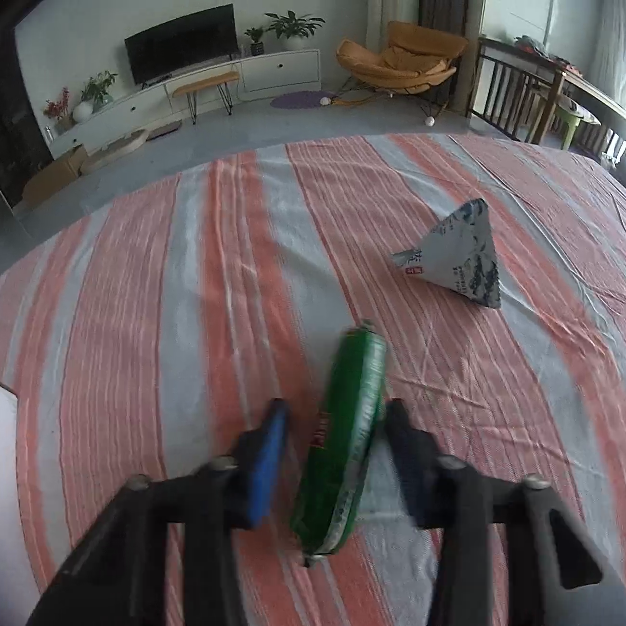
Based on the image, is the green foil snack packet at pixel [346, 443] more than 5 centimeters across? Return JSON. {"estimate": false}
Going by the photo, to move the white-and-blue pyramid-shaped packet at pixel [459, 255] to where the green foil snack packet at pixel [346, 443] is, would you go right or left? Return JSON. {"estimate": "left"}
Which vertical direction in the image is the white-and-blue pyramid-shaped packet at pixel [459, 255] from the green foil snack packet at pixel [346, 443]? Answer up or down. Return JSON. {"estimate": "up"}
